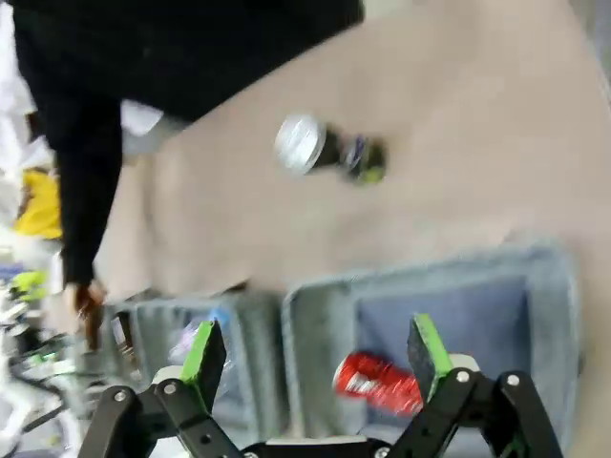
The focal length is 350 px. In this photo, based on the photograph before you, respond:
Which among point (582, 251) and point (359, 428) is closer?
point (582, 251)

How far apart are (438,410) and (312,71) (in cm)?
50.0

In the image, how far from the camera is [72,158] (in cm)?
52.9

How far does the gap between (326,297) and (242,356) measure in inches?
5.01

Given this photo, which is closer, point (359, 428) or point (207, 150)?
point (359, 428)

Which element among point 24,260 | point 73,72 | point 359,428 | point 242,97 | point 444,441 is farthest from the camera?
point 24,260

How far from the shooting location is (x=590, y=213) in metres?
0.250

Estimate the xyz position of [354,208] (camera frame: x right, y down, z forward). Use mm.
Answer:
(60, -33, 424)

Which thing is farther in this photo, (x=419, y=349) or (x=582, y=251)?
(x=582, y=251)

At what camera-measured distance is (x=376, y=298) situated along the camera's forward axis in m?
0.386

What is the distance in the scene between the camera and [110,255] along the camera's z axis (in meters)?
0.953

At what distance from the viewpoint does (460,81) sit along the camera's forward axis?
1.114 feet

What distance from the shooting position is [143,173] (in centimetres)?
82.9

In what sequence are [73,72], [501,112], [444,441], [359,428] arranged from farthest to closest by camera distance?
[73,72] → [359,428] → [501,112] → [444,441]

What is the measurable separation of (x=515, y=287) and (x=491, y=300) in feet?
0.091

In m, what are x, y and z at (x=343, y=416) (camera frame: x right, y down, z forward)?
(0.046, 0.226, 0.389)

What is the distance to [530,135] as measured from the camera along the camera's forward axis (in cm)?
29.1

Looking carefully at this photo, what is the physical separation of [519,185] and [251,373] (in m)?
0.377

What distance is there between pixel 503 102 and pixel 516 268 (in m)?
0.175

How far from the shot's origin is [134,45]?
417mm

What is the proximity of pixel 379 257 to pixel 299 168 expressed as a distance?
150mm

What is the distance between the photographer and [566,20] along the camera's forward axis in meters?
0.248

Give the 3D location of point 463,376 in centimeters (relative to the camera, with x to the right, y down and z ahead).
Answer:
(4.9, 4.4, 9.3)
